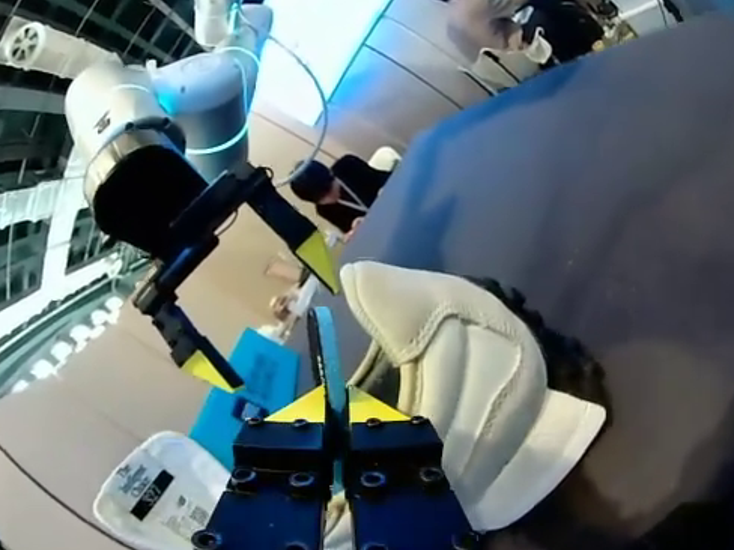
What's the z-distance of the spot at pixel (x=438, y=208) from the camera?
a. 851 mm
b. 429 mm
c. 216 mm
b
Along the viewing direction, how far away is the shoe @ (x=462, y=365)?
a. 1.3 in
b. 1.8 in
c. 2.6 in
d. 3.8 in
d
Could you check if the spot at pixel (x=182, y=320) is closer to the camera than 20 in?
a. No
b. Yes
b
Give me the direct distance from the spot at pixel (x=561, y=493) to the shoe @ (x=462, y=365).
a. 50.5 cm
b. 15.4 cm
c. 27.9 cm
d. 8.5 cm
d
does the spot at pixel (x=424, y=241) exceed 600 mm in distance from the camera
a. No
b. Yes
a
